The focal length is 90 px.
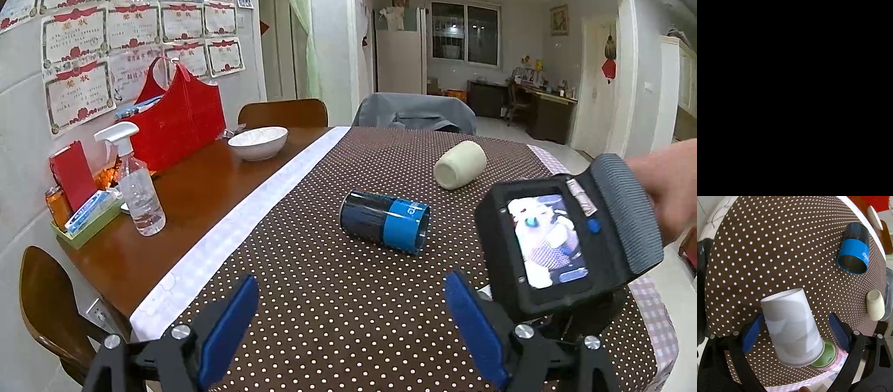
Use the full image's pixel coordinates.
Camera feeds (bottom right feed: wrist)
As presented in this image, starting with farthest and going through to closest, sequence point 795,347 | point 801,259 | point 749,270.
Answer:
point 801,259, point 749,270, point 795,347

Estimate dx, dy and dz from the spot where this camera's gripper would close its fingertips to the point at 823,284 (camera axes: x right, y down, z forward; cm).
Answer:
(4.7, -4.7, 2.5)

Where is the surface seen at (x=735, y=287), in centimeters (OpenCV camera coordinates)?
(-7.6, -0.7, 10.1)

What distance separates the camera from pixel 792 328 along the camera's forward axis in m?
0.083

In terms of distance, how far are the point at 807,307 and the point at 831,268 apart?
104 mm

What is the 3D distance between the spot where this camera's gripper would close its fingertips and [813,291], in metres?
0.048

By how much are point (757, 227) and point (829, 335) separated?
0.244 meters

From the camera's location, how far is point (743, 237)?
0.091 meters

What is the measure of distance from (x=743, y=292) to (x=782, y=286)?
0.054 metres

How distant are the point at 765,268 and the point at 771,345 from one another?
12.1cm

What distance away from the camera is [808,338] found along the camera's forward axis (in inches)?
3.41

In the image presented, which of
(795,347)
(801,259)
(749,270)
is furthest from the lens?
(801,259)

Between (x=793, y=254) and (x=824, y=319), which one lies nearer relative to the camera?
(x=793, y=254)

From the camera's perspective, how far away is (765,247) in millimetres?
107

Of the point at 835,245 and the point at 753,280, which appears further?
the point at 835,245

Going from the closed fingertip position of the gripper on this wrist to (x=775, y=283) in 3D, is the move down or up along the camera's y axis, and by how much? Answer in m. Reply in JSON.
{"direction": "up", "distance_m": 0.043}

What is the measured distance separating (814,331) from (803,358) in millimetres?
33

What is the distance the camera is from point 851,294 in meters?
0.198

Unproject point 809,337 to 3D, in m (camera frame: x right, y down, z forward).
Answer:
(0.014, 0.045, 0.087)

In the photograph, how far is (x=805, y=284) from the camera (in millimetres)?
142

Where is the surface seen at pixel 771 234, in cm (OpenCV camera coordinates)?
(-3.3, -8.0, 10.6)

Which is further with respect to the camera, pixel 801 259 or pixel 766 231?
pixel 801 259

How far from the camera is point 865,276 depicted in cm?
22.2

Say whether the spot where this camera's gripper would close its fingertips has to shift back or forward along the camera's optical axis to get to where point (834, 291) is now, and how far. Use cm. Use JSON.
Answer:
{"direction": "forward", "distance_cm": 3.9}

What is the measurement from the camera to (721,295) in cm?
9.4

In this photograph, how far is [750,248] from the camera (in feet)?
0.326

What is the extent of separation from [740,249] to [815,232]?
12.2cm
